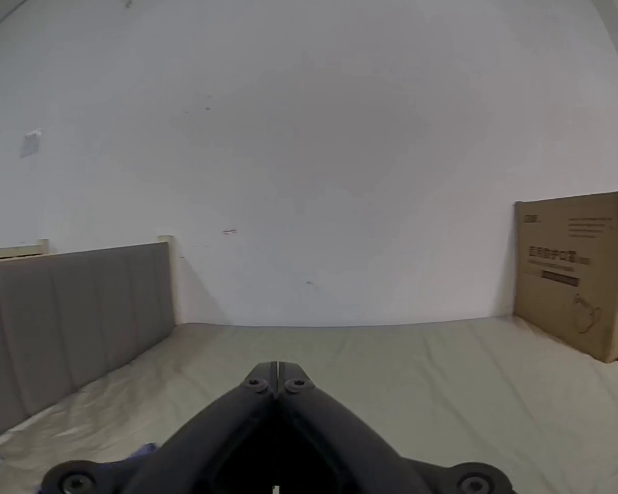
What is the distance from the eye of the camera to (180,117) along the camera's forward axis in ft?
3.617

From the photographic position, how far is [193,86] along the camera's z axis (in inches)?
42.91

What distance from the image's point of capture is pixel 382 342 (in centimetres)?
93.6

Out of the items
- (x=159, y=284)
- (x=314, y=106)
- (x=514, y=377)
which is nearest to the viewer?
(x=514, y=377)

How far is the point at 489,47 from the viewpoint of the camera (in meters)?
1.031

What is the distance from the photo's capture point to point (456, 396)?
564mm

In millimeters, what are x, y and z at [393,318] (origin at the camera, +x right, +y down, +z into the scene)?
(343, 290, 1132)

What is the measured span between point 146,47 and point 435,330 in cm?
183.2

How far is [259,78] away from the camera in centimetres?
108.1

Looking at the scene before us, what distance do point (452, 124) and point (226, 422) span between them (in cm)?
131.0

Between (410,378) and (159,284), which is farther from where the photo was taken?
(159,284)

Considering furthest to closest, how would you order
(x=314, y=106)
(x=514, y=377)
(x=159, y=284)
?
(x=314, y=106)
(x=159, y=284)
(x=514, y=377)

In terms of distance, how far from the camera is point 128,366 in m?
0.702

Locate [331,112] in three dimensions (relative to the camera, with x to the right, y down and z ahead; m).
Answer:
(0.099, -0.534, 1.084)

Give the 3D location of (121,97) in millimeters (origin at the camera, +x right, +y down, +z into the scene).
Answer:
(-904, -742, 1099)

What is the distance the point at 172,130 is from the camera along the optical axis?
1.108 m

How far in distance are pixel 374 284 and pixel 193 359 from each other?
0.718 metres

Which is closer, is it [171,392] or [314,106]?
[171,392]

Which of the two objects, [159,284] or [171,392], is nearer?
[171,392]

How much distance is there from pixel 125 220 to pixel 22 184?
35.60 inches

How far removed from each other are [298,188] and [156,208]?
24.43 inches

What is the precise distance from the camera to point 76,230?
1.151 m

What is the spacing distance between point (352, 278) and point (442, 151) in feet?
2.094
